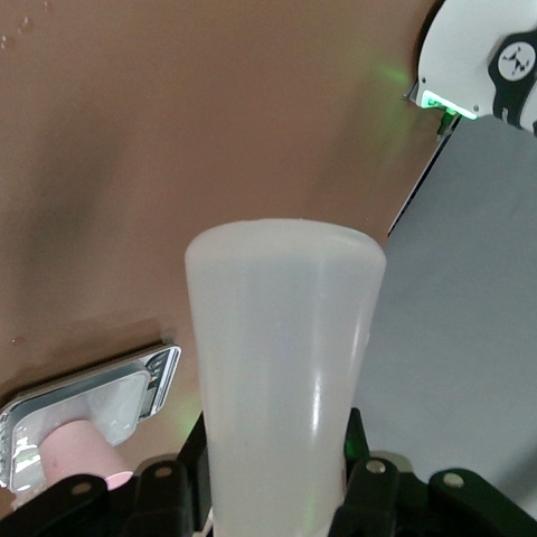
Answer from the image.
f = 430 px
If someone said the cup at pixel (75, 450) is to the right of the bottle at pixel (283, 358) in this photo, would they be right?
no
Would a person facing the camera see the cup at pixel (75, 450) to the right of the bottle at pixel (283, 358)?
yes
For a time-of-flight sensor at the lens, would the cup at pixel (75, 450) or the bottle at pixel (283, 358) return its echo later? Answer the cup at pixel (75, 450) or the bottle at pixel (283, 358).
the cup
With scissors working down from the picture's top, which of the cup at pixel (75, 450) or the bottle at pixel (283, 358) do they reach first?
the bottle
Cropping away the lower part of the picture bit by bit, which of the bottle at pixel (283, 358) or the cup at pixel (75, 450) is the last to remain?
the bottle
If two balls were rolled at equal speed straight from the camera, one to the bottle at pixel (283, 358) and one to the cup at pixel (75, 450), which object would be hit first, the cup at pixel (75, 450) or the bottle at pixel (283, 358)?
the bottle
